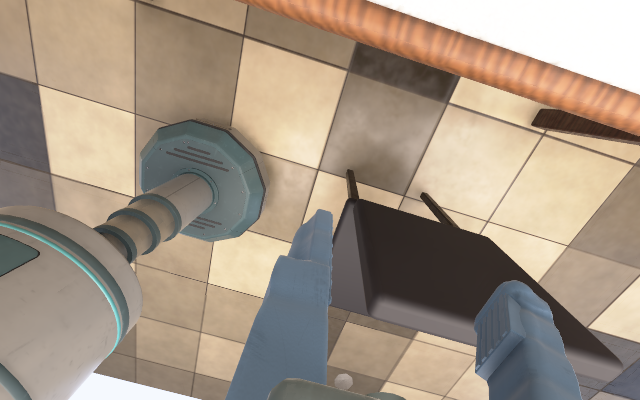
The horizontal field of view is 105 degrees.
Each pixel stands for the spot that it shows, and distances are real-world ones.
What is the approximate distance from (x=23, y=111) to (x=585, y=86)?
6.085 feet

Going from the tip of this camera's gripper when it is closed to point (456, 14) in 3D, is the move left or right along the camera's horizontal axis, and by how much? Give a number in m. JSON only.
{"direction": "right", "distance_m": 0.130}

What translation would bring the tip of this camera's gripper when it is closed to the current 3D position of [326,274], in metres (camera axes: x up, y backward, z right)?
(-0.005, 0.061, -0.002)

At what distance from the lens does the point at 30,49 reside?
1022mm

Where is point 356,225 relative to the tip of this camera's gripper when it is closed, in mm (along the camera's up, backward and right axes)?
(-39, -445, 83)

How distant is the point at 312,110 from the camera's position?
1042 millimetres

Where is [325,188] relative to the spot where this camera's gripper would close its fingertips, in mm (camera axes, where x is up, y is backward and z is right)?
(76, -1021, 22)

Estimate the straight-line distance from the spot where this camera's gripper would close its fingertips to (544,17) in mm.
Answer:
305

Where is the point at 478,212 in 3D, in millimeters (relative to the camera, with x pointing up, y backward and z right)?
(-58, -1167, 742)

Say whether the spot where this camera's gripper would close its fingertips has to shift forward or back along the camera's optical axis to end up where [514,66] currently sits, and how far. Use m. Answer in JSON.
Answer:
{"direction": "forward", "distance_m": 0.120}

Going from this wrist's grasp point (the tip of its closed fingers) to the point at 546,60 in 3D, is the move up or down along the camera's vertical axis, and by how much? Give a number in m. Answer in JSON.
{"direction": "up", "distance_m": 0.166}

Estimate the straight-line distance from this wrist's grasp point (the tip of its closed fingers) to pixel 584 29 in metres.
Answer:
0.329

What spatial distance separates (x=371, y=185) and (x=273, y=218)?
0.507 m

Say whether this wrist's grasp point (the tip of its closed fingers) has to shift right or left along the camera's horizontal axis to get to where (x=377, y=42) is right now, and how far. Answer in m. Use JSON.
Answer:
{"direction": "right", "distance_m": 0.060}

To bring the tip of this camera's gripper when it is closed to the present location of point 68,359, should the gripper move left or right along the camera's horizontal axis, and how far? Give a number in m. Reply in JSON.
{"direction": "left", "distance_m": 0.378}

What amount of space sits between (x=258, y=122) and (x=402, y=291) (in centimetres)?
93.2

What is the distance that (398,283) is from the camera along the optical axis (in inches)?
15.15

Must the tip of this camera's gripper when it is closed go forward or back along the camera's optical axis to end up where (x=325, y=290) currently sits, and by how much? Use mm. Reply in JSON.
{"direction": "back", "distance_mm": 68}

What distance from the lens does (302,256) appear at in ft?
0.344

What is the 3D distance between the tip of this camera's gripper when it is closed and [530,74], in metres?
0.301
